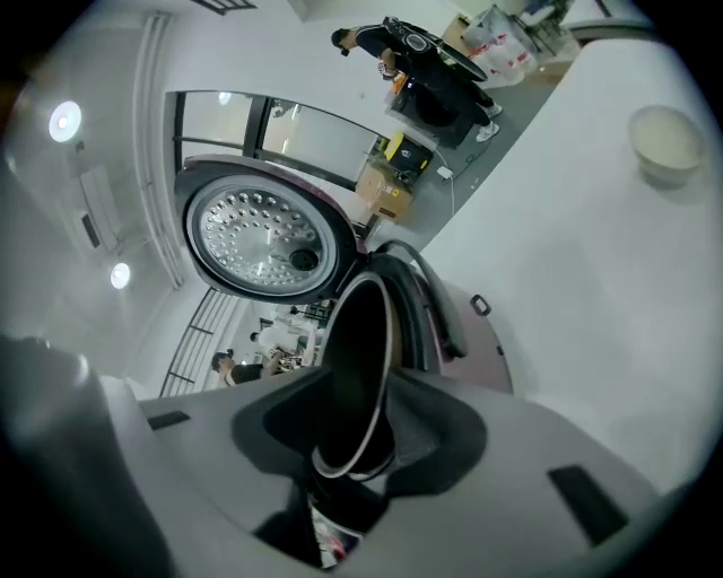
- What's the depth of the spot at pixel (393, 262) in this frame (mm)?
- Estimated at 158 mm.
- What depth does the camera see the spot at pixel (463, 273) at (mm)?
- 296 mm, roughly.
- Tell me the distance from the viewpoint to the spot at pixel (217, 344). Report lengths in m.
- Estimated at 3.101 m.
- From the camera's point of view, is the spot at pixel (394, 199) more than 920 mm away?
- Yes.
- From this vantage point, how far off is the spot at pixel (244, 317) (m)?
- The camera is 4.106 m from the spot at pixel (244, 317).
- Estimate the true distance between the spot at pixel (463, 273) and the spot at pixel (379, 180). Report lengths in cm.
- It's about 229.7 cm.
